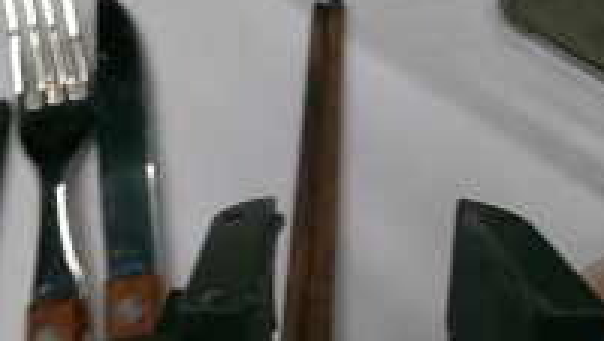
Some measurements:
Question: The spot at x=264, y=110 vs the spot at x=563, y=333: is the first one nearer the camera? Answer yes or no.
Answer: No.

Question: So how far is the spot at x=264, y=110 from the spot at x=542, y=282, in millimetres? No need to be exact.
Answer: 116 mm.

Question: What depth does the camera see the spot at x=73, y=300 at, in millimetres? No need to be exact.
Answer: 145 mm.

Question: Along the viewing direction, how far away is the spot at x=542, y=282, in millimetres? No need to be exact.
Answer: 75 mm.

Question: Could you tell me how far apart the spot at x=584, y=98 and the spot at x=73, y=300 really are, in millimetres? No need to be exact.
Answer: 136 mm.

